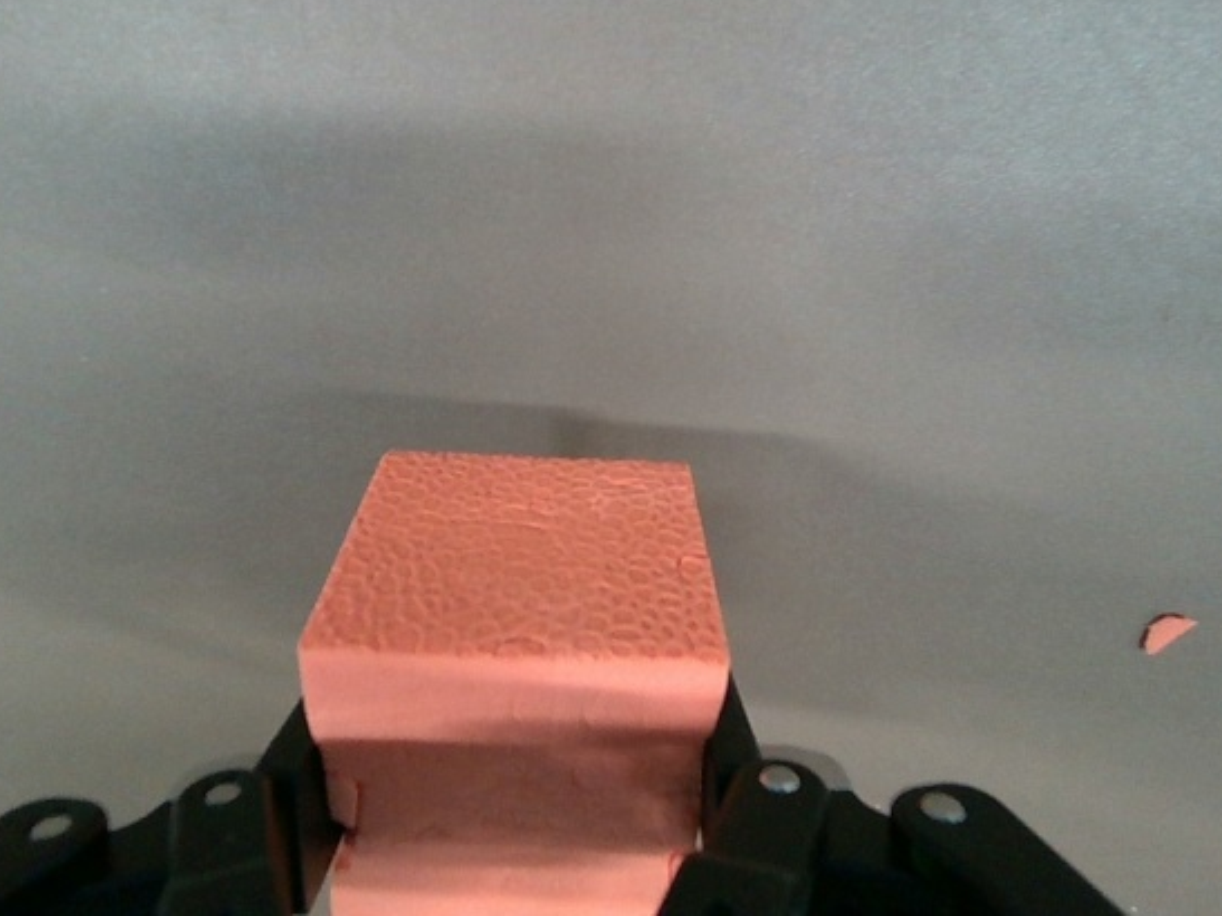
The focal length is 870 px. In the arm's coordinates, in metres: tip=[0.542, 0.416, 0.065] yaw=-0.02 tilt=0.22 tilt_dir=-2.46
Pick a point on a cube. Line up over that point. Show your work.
Cube: at (510, 682)
Where the gripper would land: (525, 698)
Gap right in the image ≈ 0.006 m
Gap up in the image ≈ 0.026 m
Image right, in the arm's axes = (cos(yaw), sin(yaw)) = (cos(-0.02), sin(-0.02)) = (1.000, -0.020)
Image up, in the arm's axes = (-sin(yaw), cos(yaw)) = (0.020, 1.000)
Move = gap right × image right + gap up × image up = 0.006 × (1.000, -0.020) + 0.026 × (0.020, 1.000) = (0.007, 0.026) m
Goal = tip + move = (0.542, 0.416) + (0.007, 0.026) = (0.549, 0.442) m
Length of the move = √(0.007² + 0.026²) = 0.027 m
Lined up before the move (within 0.02 m)? 0.027 ≥ 0.02, so no
